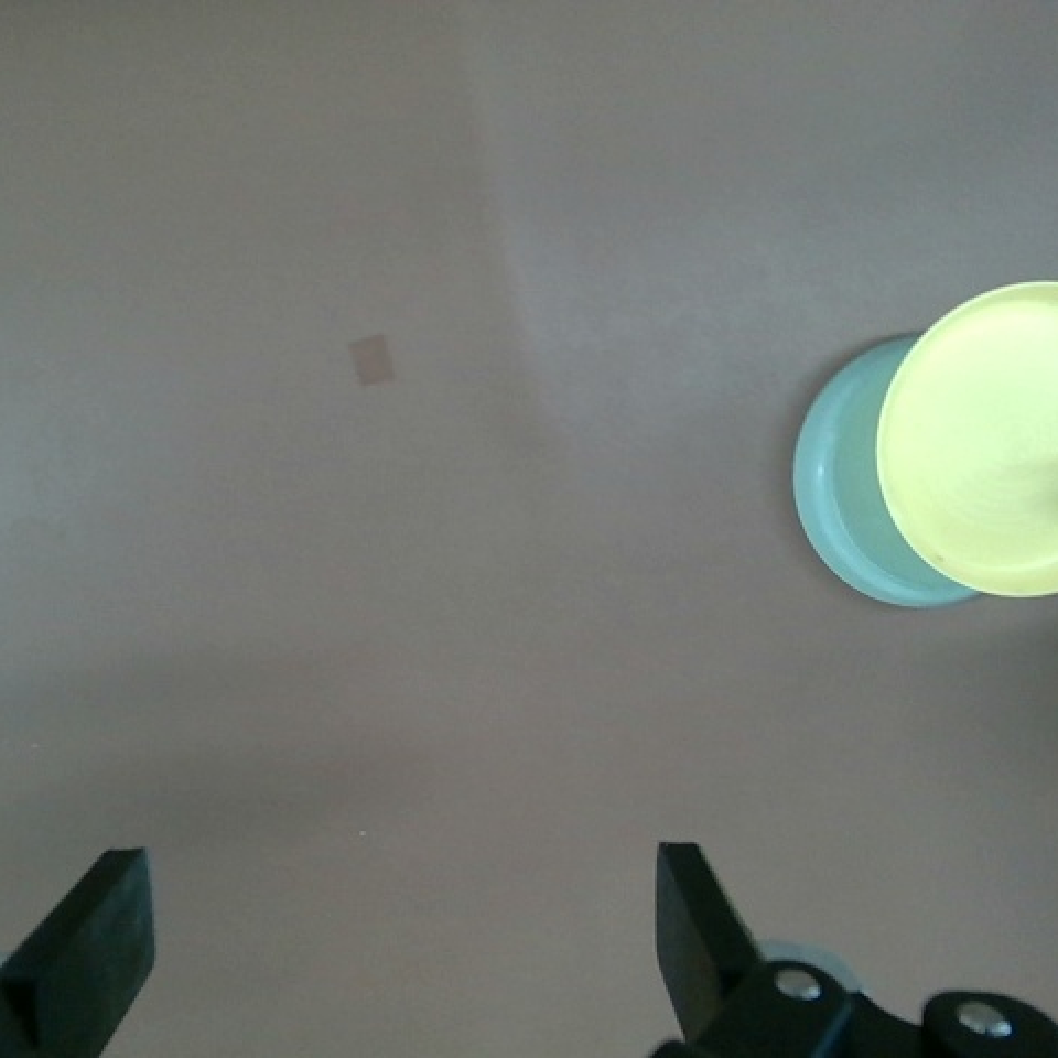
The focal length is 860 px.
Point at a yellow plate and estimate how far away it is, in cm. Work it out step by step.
Pixel: (1019, 417)
Endpoints: (1018, 285), (1018, 596)
Apparent size = 596 - 285 = 311 px
Physical size ≈ 16.3 cm
Depth = focal length · physical size / apparent size = 860 · 16.3 / 311 = 45.1 cm
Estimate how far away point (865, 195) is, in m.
0.552
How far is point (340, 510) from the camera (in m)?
0.563
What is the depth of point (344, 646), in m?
0.570
